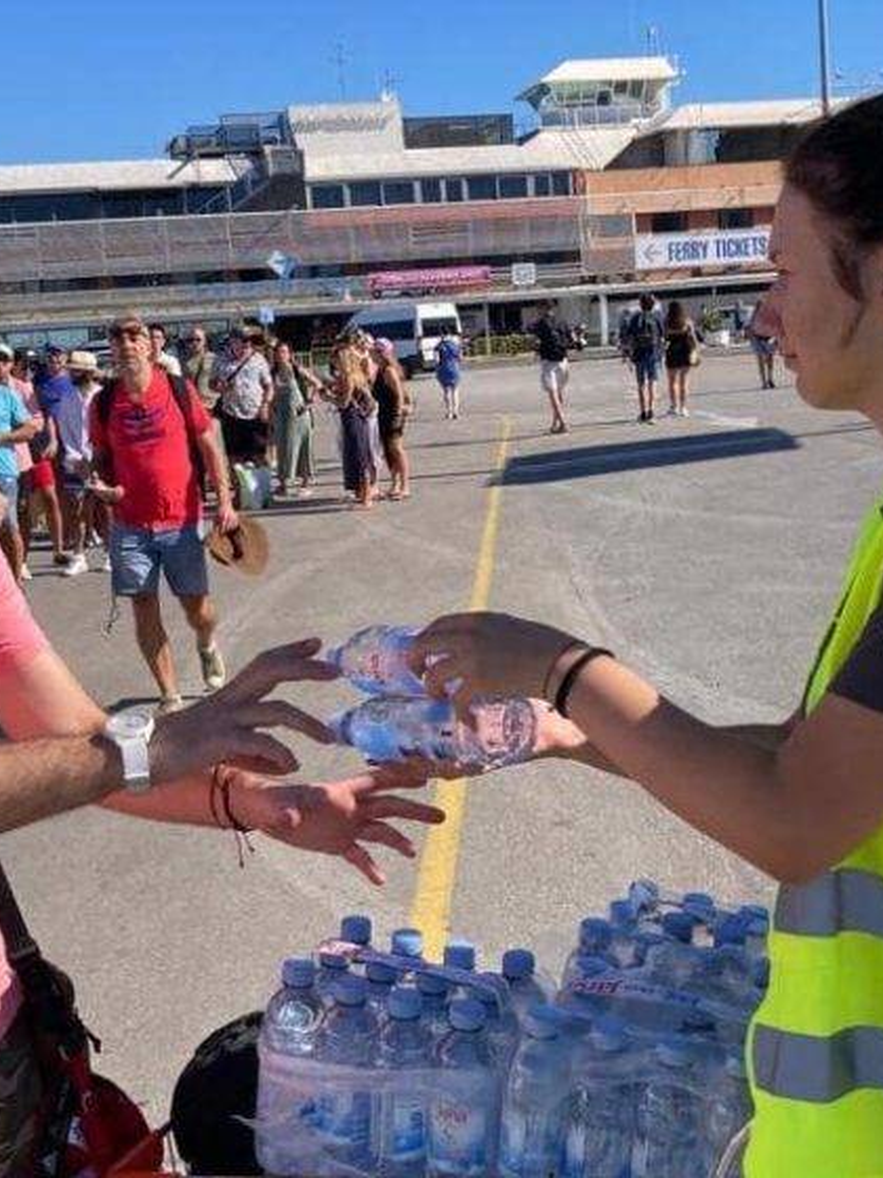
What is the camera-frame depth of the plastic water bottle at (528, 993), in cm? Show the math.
Edge pixels: (510, 948), (534, 1014)
Real span across the line of sight ≈ 12.4 cm
Span in pixels = √((534 - 510)² + (1014 - 948)²) = 70 px
Focal length ≈ 1460 px
Distance from the camera = focal length × real span / span in pixels = 1460 × 12.4 / 70 = 258.6 cm
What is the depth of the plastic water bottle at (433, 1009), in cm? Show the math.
Edge pixels: (422, 973), (437, 1036)
Real span across the line of sight ≈ 11.3 cm
Span in pixels = √((437 - 422)² + (1036 - 973)²) = 65 px
Distance from the camera = focal length × real span / span in pixels = 1460 × 11.3 / 65 = 253.8 cm
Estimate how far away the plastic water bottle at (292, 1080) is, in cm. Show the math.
Edge pixels: (292, 956), (283, 1177)
Real span across the line of sight ≈ 36.8 cm
Span in pixels = √((292 - 283)² + (1177 - 956)²) = 221 px
Distance from the camera = focal length × real span / span in pixels = 1460 × 36.8 / 221 = 243.1 cm
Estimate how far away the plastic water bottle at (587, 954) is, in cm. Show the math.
Edge pixels: (590, 916), (590, 980)
Real span across the line of sight ≈ 11.9 cm
Span in pixels = 980 - 916 = 64 px
Distance from the camera = focal length × real span / span in pixels = 1460 × 11.9 / 64 = 271.5 cm
